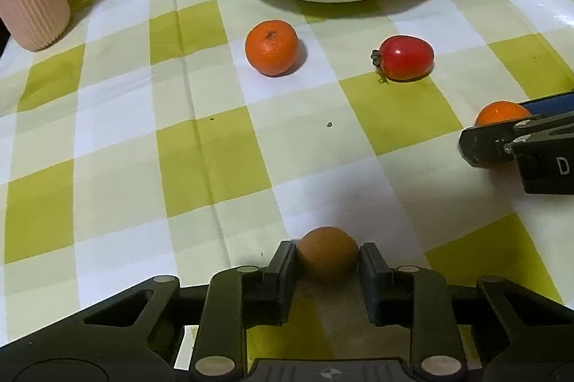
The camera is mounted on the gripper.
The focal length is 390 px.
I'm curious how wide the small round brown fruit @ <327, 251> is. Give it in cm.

2.4 cm

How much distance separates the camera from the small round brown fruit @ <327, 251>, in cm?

14.6 cm

